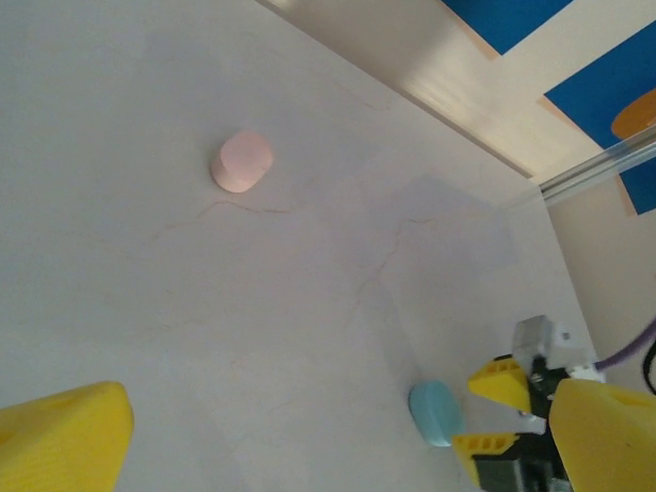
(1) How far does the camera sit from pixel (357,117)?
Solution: 529 millimetres
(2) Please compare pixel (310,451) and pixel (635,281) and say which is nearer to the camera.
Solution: Pixel (310,451)
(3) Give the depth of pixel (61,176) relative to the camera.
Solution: 275 millimetres
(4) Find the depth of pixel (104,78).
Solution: 323 millimetres
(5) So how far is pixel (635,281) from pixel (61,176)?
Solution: 896 millimetres
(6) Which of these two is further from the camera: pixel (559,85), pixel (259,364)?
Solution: Pixel (559,85)
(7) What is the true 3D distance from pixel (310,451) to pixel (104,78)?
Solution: 324 millimetres
